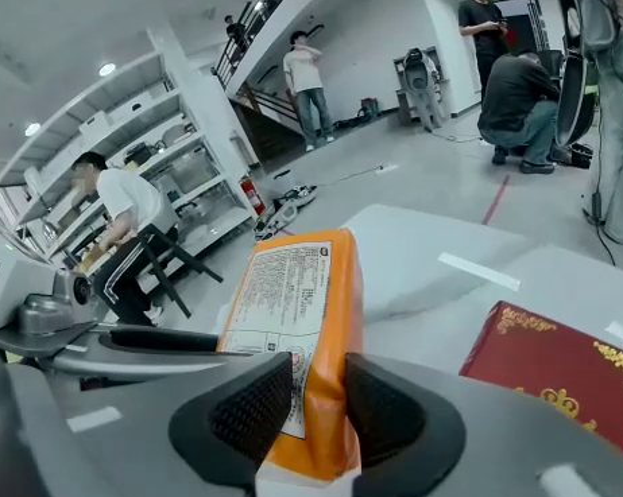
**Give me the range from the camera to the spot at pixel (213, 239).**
I'd say 182 centimetres.

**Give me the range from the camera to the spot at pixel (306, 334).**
I'd say 11 centimetres.

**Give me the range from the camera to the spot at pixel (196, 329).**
I'd say 111 centimetres.

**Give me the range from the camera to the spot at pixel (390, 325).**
I'd say 24 centimetres.

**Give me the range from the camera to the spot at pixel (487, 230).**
I'd say 28 centimetres.

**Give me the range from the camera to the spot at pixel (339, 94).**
I'd say 417 centimetres.

